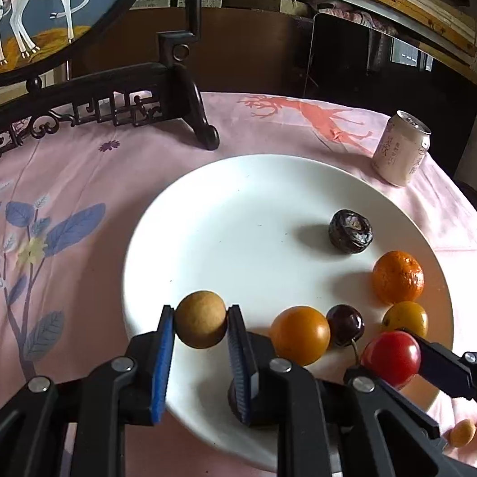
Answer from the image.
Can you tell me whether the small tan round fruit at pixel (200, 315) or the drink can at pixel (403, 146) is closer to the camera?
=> The small tan round fruit
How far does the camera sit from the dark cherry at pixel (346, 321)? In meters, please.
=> 0.148 meters
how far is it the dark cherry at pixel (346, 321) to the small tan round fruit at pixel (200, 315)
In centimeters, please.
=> 9.8 centimeters
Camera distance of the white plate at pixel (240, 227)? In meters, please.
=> 0.226 meters
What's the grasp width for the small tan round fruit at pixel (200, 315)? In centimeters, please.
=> 2.2 centimeters
